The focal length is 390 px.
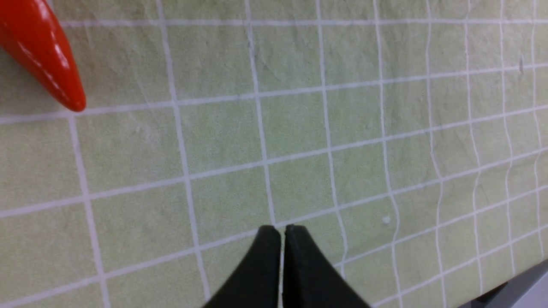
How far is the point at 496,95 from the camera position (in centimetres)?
33.4

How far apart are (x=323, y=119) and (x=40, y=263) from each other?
0.169 m

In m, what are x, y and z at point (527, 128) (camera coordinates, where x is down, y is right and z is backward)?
(-0.028, 0.232, -0.360)

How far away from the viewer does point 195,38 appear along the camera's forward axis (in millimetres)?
202

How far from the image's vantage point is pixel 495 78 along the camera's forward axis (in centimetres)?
33.2

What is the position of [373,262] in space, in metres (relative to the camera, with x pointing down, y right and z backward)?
(0.074, 0.069, -0.274)

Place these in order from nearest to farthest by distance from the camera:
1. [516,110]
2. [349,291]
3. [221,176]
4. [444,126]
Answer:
1. [349,291]
2. [221,176]
3. [444,126]
4. [516,110]

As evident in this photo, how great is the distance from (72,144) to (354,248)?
0.601 feet

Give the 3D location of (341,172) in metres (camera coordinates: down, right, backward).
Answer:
(0.009, 0.043, -0.255)

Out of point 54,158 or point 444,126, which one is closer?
point 54,158

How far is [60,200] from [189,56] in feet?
0.305

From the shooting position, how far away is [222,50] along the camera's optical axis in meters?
0.210

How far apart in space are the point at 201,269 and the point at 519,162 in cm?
30.7

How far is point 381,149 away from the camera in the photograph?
0.271m

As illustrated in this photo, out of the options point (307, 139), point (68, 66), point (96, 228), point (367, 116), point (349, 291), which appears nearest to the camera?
point (349, 291)

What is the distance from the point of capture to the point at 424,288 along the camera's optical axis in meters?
0.301

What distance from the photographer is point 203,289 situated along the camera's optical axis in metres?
0.213

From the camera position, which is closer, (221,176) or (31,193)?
(31,193)

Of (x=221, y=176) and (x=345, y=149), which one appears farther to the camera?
(x=345, y=149)

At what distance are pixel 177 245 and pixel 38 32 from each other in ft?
0.381

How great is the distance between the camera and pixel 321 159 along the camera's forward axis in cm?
24.6

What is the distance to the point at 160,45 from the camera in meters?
0.194

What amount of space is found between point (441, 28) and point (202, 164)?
0.694 feet
